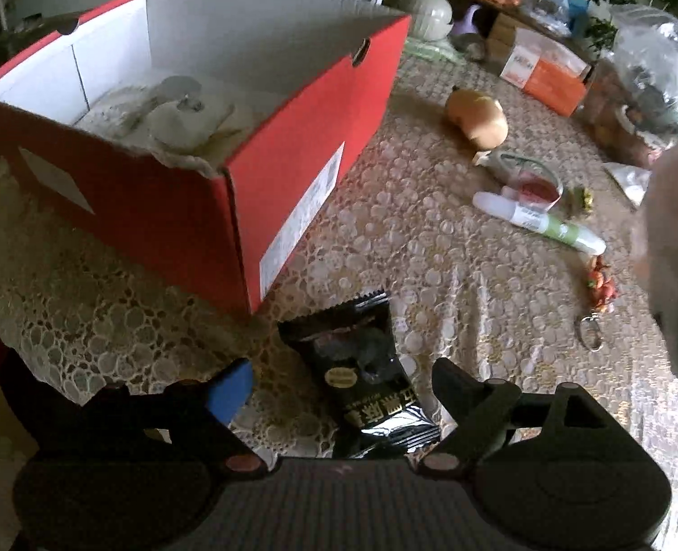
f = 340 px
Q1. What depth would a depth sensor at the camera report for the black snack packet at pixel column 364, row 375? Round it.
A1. 0.14m

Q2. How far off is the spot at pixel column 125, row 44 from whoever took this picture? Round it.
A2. 0.24m

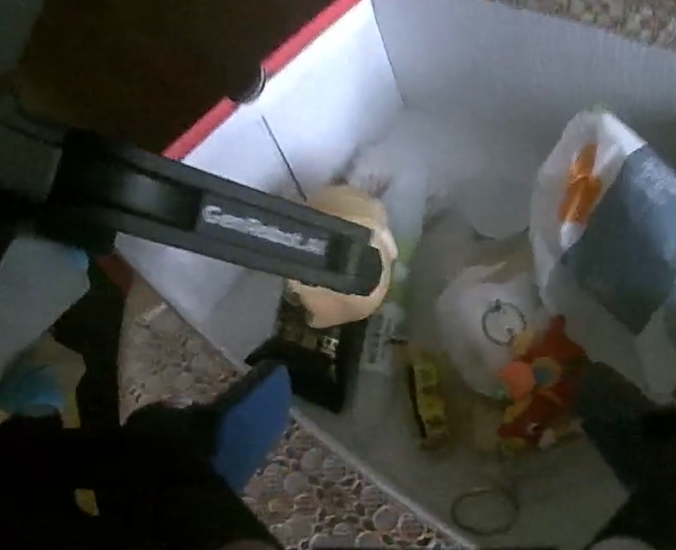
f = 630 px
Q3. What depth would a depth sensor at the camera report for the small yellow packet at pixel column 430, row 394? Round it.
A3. 0.29m

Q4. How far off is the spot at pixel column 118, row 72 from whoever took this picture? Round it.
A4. 1.73m

